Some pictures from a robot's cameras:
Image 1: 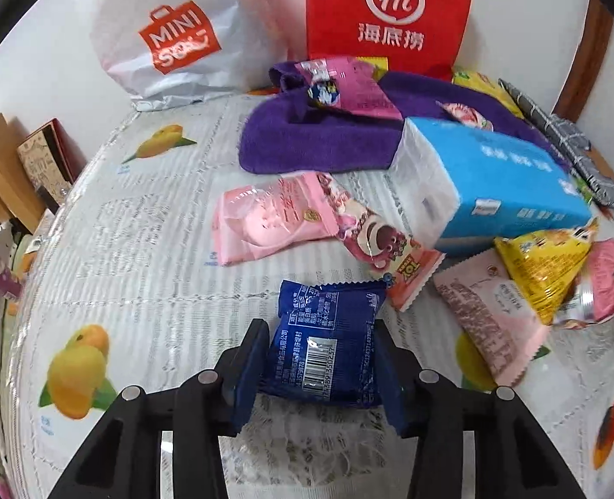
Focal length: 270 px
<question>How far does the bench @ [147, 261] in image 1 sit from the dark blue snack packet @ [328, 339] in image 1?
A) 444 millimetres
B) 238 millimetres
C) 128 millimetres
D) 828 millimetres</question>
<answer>C) 128 millimetres</answer>
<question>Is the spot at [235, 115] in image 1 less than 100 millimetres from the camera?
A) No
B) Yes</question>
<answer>A) No</answer>
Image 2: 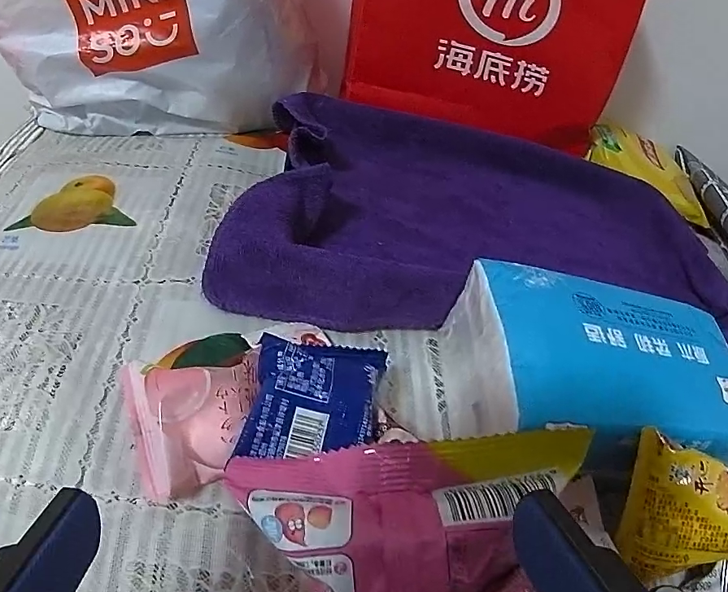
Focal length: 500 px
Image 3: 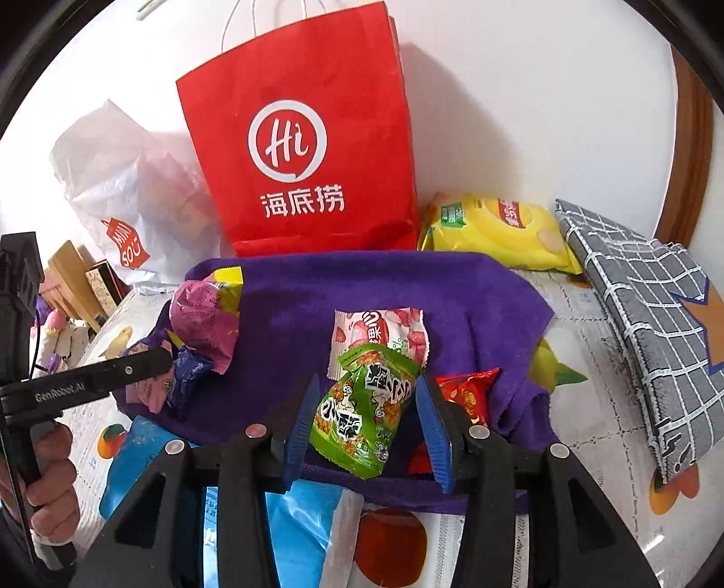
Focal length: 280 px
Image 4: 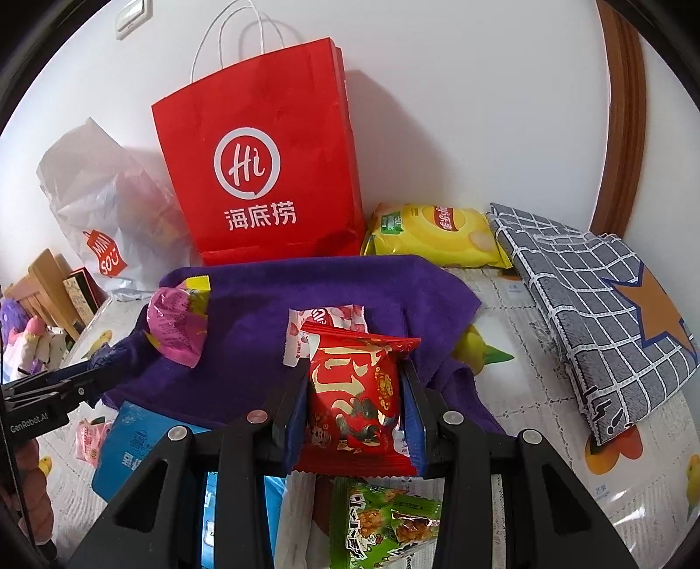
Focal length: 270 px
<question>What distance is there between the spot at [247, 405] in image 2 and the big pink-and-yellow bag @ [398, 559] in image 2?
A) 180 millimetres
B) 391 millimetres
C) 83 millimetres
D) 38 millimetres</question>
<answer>C) 83 millimetres</answer>
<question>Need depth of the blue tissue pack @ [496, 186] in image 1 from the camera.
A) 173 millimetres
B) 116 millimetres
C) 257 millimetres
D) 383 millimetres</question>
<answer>B) 116 millimetres</answer>
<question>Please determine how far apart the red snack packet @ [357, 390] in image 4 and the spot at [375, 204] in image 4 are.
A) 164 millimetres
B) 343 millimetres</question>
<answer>B) 343 millimetres</answer>
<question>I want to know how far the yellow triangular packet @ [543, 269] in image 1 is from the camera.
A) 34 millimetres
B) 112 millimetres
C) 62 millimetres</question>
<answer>B) 112 millimetres</answer>
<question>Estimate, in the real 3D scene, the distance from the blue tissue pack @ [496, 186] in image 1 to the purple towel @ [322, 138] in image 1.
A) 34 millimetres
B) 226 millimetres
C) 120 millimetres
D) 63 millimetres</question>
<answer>C) 120 millimetres</answer>
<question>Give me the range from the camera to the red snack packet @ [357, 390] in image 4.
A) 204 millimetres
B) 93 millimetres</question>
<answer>B) 93 millimetres</answer>
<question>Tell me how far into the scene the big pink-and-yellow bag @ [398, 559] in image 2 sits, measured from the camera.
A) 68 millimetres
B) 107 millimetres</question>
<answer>B) 107 millimetres</answer>
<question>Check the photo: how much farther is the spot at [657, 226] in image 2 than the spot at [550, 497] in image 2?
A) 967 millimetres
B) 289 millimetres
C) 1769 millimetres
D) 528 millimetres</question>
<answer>B) 289 millimetres</answer>
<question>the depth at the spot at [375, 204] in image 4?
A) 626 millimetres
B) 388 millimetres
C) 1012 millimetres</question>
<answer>B) 388 millimetres</answer>
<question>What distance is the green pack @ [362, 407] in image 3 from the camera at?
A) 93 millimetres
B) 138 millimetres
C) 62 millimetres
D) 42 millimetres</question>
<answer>B) 138 millimetres</answer>
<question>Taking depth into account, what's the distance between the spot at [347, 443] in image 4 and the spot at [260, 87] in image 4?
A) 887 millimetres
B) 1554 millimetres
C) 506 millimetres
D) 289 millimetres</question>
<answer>D) 289 millimetres</answer>
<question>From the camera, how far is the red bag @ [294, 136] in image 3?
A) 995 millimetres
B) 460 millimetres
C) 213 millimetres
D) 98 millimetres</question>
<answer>C) 213 millimetres</answer>
